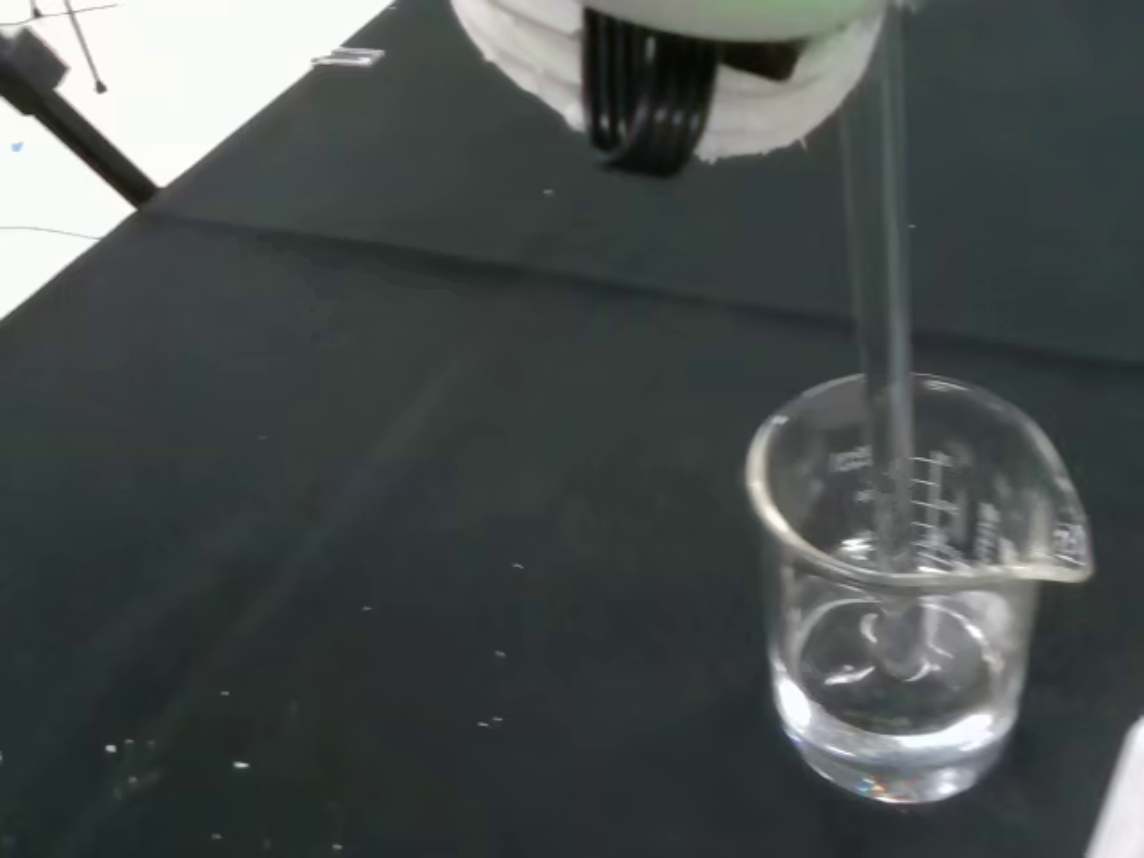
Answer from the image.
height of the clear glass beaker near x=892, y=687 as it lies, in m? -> Approximately 0.100 metres
